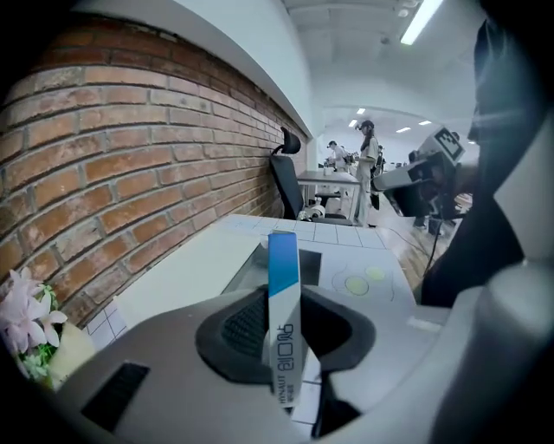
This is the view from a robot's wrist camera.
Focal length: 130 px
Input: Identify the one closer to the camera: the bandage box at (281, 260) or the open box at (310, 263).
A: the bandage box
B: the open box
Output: A: the bandage box
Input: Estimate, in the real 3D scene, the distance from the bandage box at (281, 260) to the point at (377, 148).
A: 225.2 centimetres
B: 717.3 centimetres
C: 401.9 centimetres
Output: A: 225.2 centimetres
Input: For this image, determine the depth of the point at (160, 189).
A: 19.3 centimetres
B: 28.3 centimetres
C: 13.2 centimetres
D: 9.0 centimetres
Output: B: 28.3 centimetres
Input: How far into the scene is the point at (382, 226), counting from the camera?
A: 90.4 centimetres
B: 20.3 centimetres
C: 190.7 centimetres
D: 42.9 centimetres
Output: C: 190.7 centimetres
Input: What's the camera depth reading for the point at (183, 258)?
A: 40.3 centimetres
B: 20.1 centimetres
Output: B: 20.1 centimetres
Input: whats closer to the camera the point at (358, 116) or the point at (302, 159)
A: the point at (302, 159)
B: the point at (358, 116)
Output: A: the point at (302, 159)
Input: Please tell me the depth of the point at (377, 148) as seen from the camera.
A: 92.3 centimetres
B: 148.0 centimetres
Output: B: 148.0 centimetres
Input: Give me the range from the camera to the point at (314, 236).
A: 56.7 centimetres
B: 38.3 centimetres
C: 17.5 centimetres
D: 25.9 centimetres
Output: B: 38.3 centimetres
